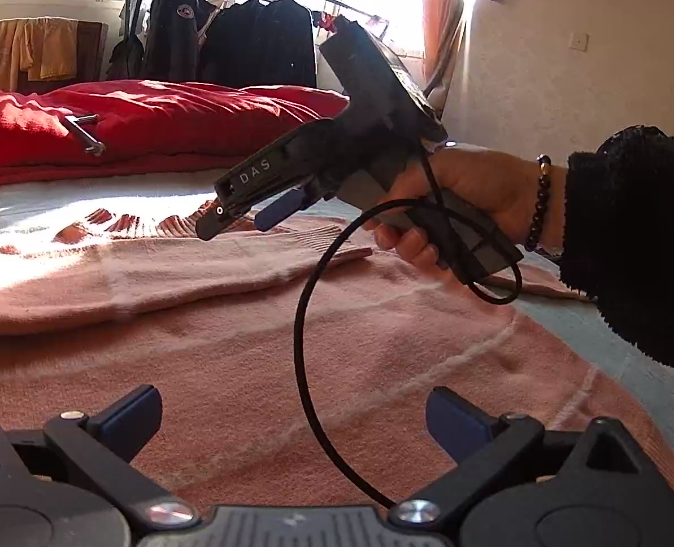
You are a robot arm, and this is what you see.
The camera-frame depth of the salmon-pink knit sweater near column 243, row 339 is 26.4 cm.
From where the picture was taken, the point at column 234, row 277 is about 32.9 cm away.
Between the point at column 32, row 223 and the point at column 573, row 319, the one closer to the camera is the point at column 32, row 223.
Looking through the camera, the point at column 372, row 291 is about 37.6 cm away.
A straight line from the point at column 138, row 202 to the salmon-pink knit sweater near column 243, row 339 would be 31.5 cm long.
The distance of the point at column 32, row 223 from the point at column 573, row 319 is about 66.7 cm.
